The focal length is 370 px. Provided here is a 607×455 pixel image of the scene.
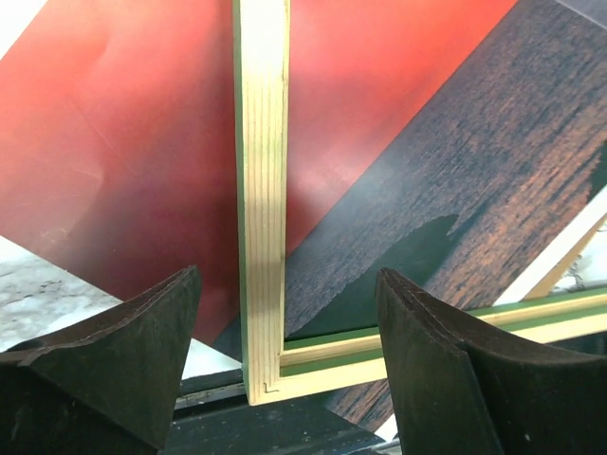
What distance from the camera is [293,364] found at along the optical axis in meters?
0.194

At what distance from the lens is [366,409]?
9.46 inches

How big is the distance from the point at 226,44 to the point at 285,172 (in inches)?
2.14

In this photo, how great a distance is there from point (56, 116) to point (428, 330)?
0.476ft

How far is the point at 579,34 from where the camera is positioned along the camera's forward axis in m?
0.187

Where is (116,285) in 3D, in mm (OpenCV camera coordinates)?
(-84, 24, 164)

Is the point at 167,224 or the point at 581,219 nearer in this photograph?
the point at 167,224

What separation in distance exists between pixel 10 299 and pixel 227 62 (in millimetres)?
134

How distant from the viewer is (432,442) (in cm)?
8.1

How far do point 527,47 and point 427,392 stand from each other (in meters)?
0.182

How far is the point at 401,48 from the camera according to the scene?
16.3 centimetres

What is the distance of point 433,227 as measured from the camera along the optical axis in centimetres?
20.4

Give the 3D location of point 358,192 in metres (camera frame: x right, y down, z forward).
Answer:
(0.026, -0.019, 0.183)

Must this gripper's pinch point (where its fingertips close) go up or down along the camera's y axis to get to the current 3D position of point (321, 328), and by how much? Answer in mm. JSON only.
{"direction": "down", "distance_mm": 35}

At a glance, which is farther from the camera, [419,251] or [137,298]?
[419,251]

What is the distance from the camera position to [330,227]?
0.607 feet

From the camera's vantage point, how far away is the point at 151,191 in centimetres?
15.4

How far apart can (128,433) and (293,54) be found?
141 mm

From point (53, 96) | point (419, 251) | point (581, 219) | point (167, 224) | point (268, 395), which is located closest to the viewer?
point (53, 96)

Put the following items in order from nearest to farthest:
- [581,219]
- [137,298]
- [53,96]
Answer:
[137,298] → [53,96] → [581,219]

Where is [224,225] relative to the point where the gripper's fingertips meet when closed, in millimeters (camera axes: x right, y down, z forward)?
(-31, -22, 19)

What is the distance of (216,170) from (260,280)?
51 mm

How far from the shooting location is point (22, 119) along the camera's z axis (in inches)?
5.21

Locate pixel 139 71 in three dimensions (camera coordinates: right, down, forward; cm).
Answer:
(-6.2, -6.0, 13.7)

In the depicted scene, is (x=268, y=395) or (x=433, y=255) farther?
(x=433, y=255)

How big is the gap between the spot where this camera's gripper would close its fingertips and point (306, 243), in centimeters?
3.8

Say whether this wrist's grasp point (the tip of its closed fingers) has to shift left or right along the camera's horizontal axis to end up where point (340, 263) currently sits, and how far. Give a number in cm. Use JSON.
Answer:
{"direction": "right", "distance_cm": 2.4}
